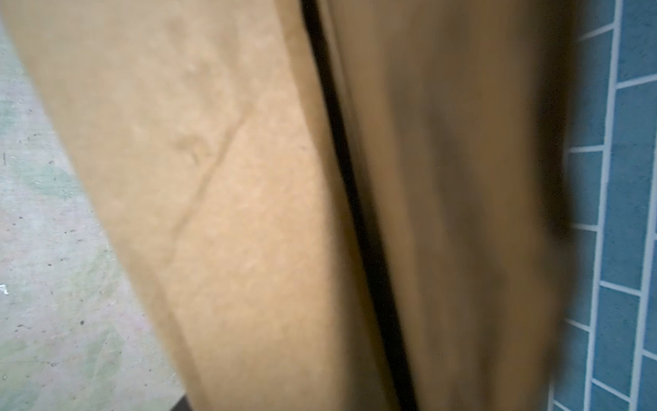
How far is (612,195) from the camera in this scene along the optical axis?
319 millimetres

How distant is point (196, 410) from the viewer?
66 millimetres

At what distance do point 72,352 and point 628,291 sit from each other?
539 millimetres

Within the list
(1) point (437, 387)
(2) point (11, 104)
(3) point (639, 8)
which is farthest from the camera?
(3) point (639, 8)

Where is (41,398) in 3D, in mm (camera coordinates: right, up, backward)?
(-190, -119, -169)

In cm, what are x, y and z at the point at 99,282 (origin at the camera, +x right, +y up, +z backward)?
(-15.6, -4.9, -17.7)

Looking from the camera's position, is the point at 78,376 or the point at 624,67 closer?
the point at 78,376

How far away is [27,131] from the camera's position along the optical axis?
15.8 centimetres

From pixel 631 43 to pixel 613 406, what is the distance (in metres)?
0.40

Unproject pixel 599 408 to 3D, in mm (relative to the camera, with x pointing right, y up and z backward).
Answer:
(354, -248, -344)

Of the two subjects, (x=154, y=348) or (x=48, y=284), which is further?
(x=154, y=348)

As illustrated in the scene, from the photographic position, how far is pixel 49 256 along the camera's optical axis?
0.17m

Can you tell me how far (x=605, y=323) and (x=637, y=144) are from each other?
0.670 feet

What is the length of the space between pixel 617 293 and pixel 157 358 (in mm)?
491

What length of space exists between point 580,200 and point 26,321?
1.815 ft

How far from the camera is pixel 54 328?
6.67 inches

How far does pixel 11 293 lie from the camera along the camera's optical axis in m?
0.16

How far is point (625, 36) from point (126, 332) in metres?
0.55

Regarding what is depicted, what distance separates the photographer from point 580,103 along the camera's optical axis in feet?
1.12

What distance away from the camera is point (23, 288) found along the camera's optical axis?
0.16 metres

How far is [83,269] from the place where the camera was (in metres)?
0.17

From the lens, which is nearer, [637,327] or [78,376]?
[78,376]

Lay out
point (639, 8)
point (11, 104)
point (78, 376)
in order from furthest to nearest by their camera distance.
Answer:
point (639, 8) → point (78, 376) → point (11, 104)
